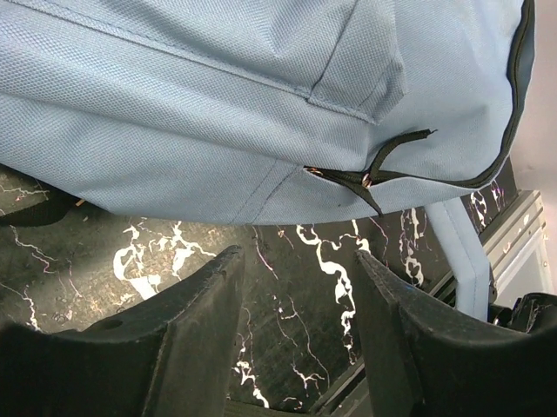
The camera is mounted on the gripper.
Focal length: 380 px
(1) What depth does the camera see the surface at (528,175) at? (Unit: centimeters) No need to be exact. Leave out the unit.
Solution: 59
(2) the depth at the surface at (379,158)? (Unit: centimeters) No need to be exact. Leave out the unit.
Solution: 22
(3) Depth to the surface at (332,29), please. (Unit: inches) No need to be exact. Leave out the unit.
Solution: 6
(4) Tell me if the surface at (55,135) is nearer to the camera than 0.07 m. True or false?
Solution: false
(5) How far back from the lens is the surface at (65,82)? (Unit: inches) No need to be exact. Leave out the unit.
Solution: 6
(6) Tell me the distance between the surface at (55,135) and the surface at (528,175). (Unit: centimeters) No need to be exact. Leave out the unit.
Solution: 67
